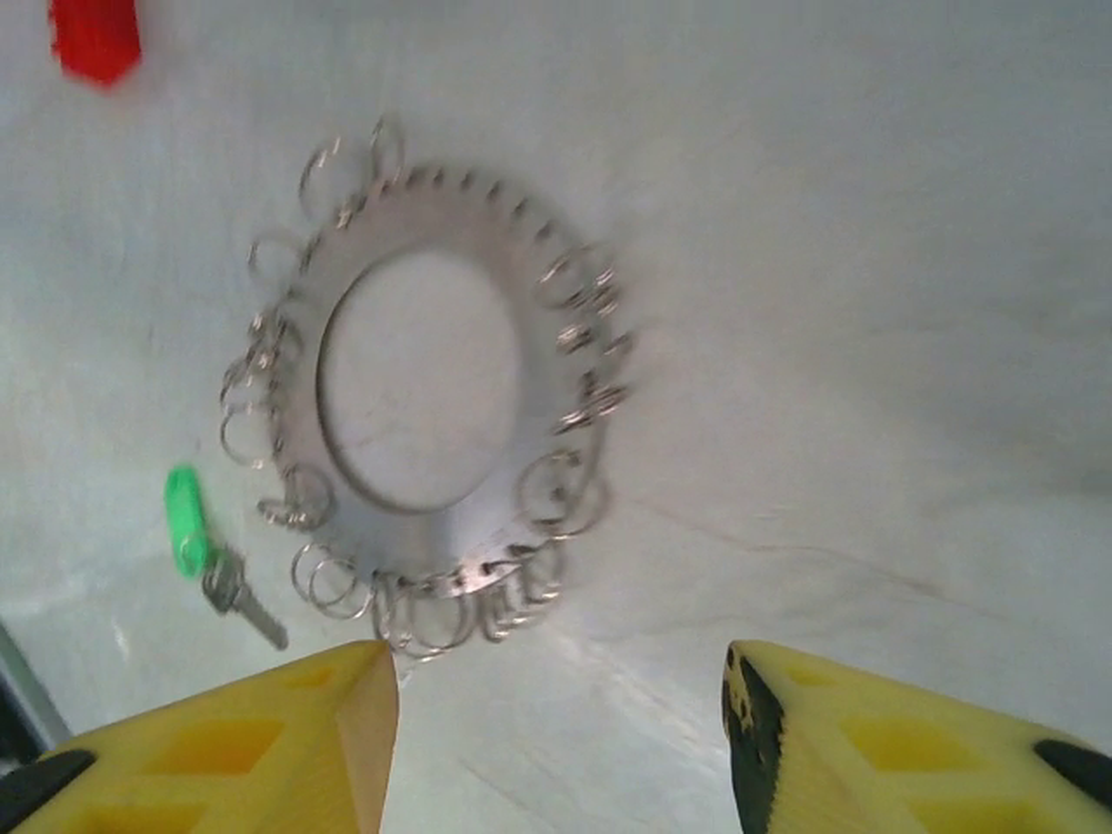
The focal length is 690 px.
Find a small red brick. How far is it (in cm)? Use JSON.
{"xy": [96, 35], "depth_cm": 30.0}
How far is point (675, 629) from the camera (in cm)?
17.9
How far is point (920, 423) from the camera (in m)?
0.151
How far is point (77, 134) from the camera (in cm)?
33.6
